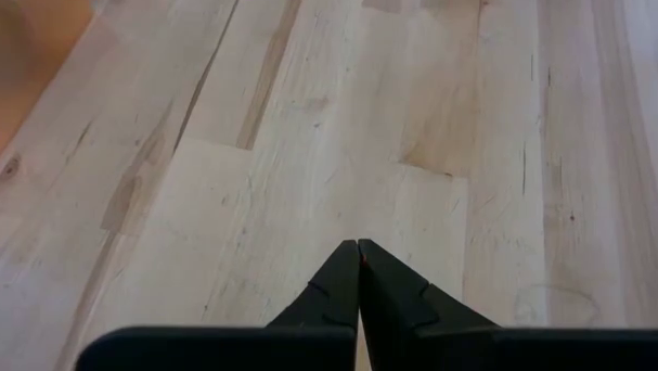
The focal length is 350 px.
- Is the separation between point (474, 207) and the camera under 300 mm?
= Yes.
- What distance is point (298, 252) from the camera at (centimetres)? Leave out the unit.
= 18.8
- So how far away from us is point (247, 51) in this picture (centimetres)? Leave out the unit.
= 23.7
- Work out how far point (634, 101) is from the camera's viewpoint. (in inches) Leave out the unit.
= 9.7
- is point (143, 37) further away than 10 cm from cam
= Yes.
